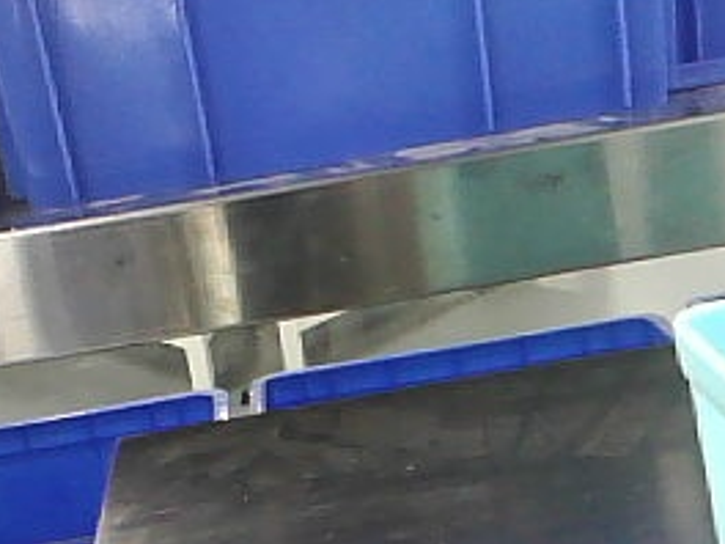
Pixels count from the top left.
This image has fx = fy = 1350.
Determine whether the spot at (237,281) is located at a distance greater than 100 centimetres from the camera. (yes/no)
No.
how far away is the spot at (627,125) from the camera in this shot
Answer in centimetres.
59 centimetres.
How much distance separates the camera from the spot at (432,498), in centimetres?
51 centimetres.
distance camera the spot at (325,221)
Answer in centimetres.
58 centimetres.
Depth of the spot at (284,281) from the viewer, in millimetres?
584 millimetres.
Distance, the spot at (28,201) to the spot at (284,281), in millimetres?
151 millimetres.
